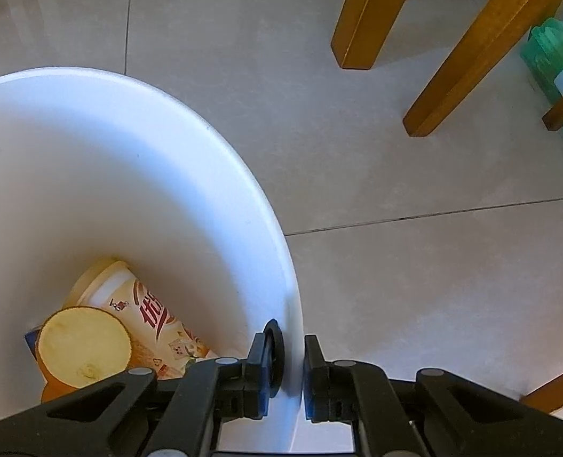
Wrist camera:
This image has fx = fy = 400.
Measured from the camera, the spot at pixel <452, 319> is 502 millimetres away.
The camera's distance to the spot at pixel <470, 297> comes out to 525 millimetres.
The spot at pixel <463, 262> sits 548 millimetres from the camera.
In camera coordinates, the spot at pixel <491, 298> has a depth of 535 millimetres.
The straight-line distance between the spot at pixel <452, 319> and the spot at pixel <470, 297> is 52 millimetres.
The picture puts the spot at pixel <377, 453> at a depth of 55 millimetres.
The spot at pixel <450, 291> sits 520 millimetres from the camera.
